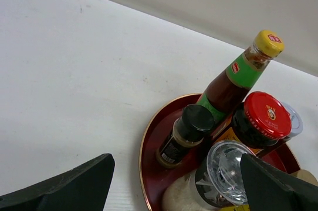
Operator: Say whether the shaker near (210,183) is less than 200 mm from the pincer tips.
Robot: yes
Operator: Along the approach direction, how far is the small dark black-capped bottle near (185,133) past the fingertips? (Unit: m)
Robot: 0.084 m
